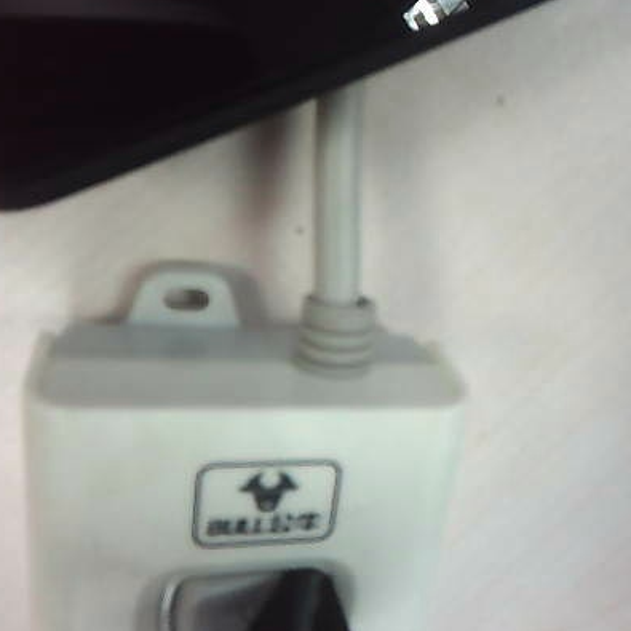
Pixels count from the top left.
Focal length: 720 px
What's the distance between the gripper's fingertips and the logo badge near (267, 505)?
1.2 centimeters.
camera to the button near (197, 614) distance pls
9.5 centimeters.
so is the button near (197, 614) left of the tool tip or what
Yes.
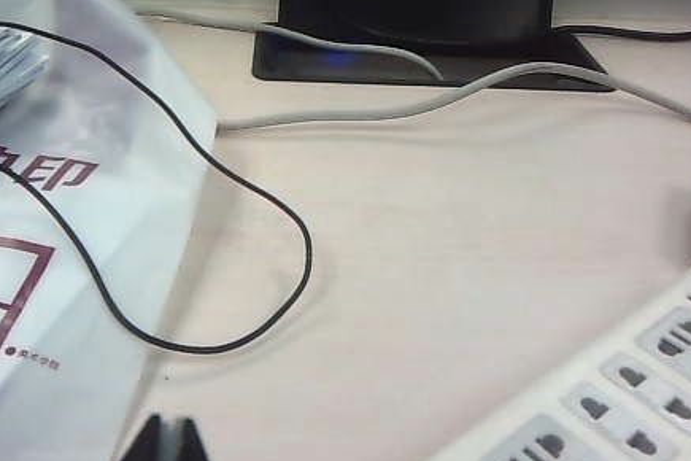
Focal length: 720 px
What's the distance between the gripper's fingertips and the power strip near (609, 415)?
20.0 centimeters.
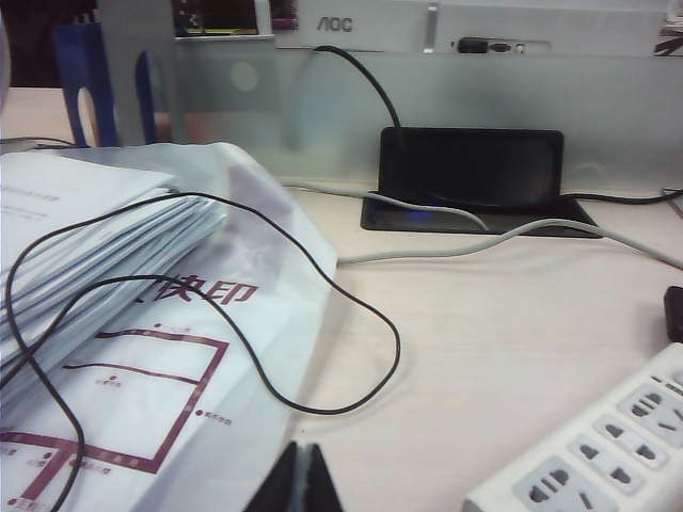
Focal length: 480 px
What's the distance between the gripper's fingertips and the power strip near (598, 453)?
20.4 centimeters.
